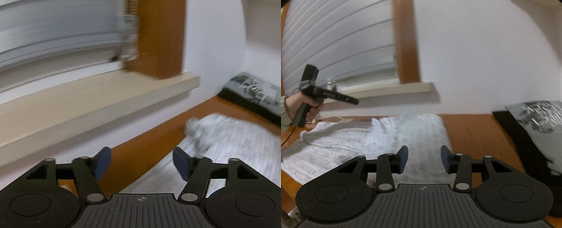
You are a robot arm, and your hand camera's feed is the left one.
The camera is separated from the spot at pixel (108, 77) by 0.300 m.
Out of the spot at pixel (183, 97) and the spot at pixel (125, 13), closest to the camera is the spot at pixel (125, 13).
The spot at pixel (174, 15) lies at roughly 0.241 m from the camera.
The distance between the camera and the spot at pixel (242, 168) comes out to 0.080 m.
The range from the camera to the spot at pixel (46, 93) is 0.240 m.
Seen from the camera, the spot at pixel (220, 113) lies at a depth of 0.428 m.
